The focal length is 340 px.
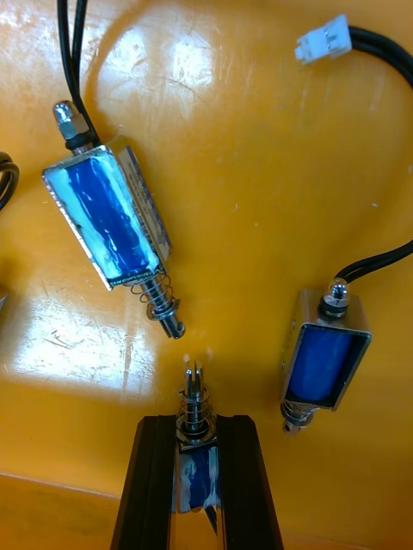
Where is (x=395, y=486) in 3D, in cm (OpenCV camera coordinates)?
(6.8, 7.7, 11.6)

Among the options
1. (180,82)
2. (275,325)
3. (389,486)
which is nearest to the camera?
(180,82)

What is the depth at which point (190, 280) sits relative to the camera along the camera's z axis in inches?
3.58

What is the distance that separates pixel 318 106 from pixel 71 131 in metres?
0.051

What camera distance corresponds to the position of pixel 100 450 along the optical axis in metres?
0.123

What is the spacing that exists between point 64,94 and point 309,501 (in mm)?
152

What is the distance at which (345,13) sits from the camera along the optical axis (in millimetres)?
64

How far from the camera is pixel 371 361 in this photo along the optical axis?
96 mm

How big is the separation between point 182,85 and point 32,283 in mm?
67

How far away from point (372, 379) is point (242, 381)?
3.8 centimetres

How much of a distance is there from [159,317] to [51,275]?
3.4cm

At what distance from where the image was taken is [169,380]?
0.348 ft

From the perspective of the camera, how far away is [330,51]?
6.1cm

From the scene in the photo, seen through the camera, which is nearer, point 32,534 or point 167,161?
point 167,161

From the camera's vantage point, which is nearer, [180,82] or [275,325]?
[180,82]

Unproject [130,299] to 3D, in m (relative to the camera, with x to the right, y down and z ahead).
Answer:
(-0.019, 0.009, 0.095)

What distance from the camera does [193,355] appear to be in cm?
10.1

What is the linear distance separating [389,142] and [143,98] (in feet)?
0.178

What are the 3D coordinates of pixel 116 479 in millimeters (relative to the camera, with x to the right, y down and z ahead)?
(-31, 82, 129)

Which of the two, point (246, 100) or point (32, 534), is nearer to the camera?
point (246, 100)

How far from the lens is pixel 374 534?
12.8cm

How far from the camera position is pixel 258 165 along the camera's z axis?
77mm

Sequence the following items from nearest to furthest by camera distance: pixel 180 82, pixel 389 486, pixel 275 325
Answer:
1. pixel 180 82
2. pixel 275 325
3. pixel 389 486
